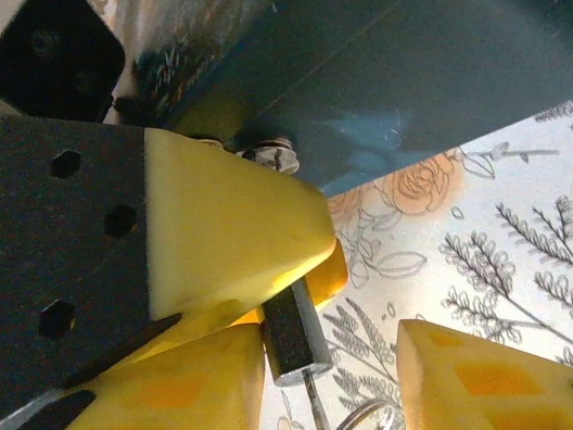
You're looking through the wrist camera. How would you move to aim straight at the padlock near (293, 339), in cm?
The sideways and vertical offset from the gripper's axis to the padlock near (293, 339) is 0.8 centimeters to the left and 0.7 centimeters up.
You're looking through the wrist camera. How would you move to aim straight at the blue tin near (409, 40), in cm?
The sideways and vertical offset from the gripper's axis to the blue tin near (409, 40) is 1.4 centimeters to the right and 6.2 centimeters up.
